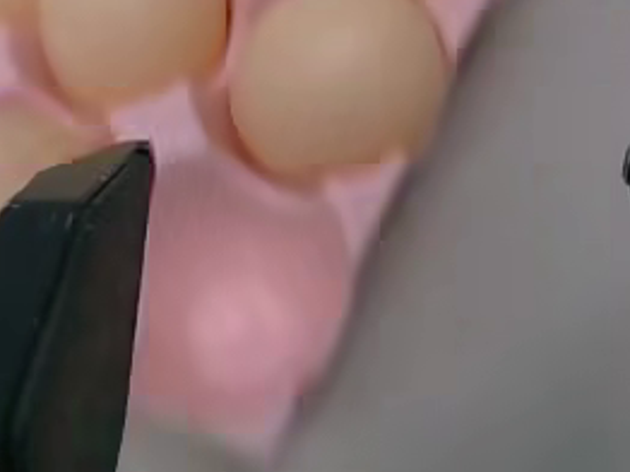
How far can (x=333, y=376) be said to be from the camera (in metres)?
0.178

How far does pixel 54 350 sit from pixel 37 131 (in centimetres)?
11.3

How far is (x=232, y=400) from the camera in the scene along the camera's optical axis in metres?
0.156

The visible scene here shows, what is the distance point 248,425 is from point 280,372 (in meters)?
0.012

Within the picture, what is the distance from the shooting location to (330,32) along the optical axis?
162 mm

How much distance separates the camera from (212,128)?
0.577 ft

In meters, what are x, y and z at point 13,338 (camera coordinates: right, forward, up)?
(-0.021, 0.067, -0.007)

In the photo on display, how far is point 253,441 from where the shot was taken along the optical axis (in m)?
0.150

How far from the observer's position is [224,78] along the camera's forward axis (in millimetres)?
187

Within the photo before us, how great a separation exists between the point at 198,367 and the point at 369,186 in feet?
0.141

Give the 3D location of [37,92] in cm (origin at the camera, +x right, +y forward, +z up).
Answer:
(-5.5, 18.4, 2.8)

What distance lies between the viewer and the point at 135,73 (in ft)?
0.590

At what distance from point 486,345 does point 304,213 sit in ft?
0.134

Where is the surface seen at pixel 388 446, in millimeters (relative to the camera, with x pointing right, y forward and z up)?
(12, 168, -36)

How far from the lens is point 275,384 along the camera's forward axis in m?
0.158

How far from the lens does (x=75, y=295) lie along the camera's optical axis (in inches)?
2.88
